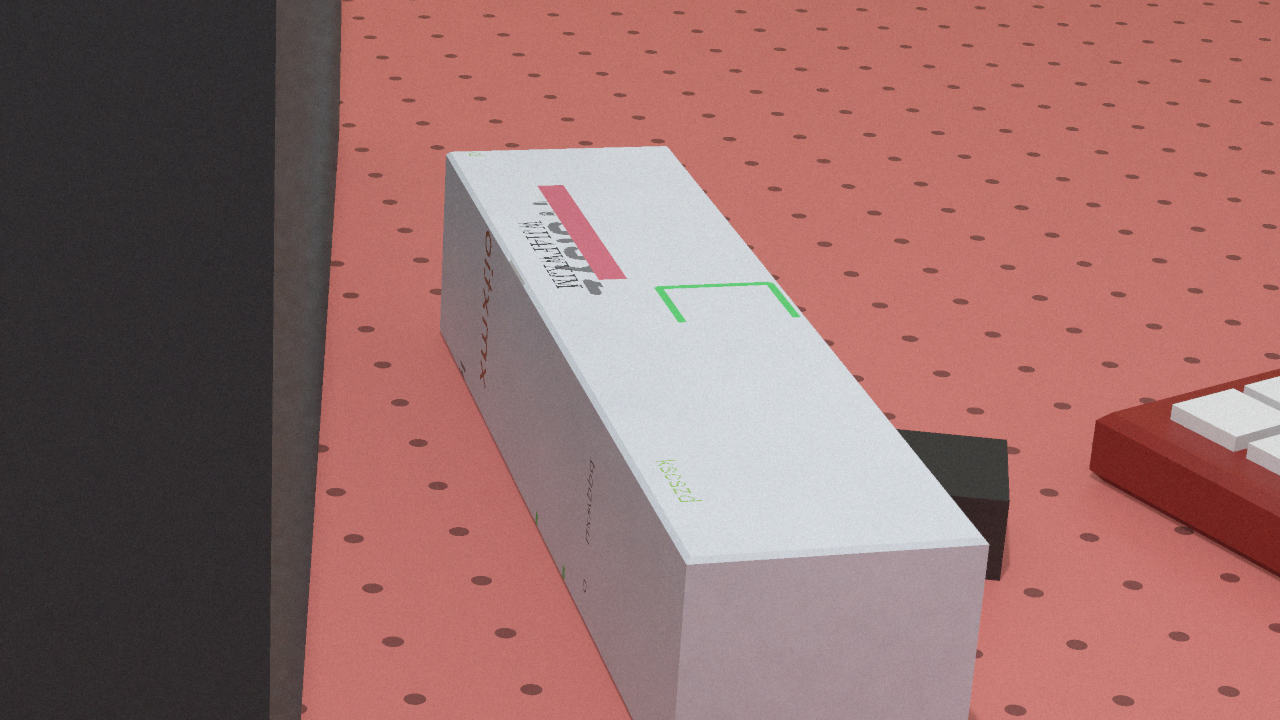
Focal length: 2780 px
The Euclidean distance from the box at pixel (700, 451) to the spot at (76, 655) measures 163 millimeters.
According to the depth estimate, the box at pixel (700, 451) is 428 millimeters from the camera.
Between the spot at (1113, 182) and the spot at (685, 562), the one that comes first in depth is the spot at (685, 562).
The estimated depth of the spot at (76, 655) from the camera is 280 millimeters.
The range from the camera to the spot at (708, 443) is 430 millimeters.
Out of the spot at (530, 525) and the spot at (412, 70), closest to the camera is the spot at (530, 525).
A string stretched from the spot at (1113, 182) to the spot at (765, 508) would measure 294 millimeters.
